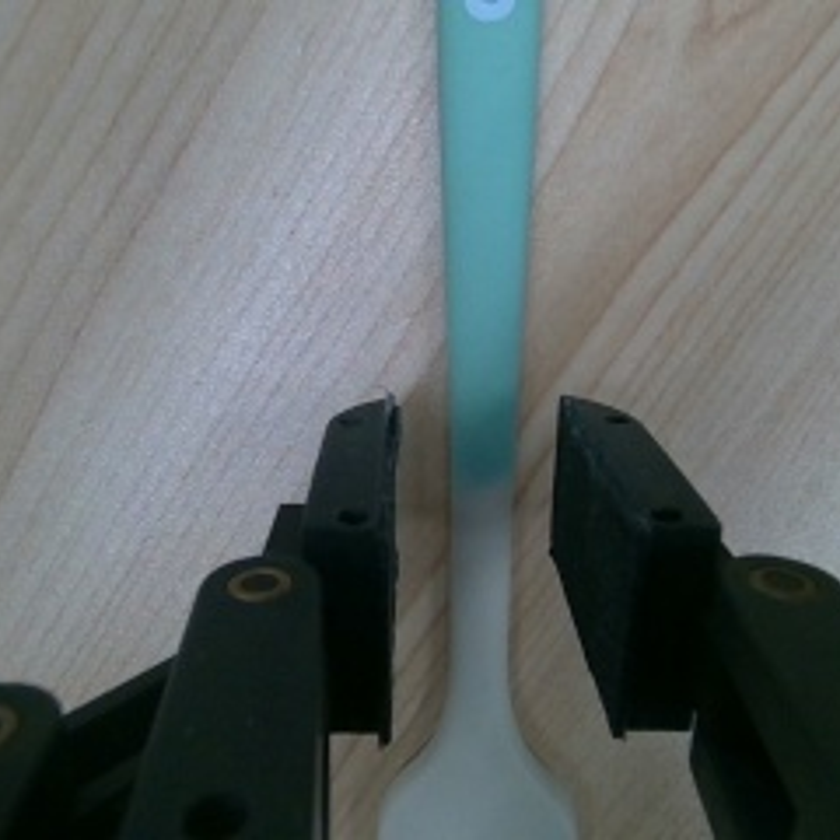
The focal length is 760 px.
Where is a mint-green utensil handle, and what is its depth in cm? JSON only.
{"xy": [477, 215], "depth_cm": 10.9}
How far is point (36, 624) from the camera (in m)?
0.125
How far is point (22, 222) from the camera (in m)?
0.117
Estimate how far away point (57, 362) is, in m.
0.120
